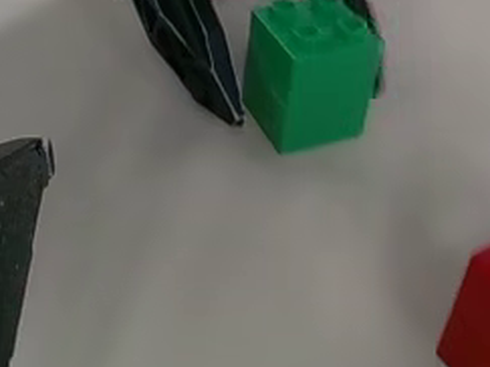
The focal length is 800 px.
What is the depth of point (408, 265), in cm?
23.2
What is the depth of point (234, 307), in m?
0.21
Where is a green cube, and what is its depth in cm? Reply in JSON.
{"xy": [313, 49], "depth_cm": 24.3}
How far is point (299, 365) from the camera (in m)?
0.20
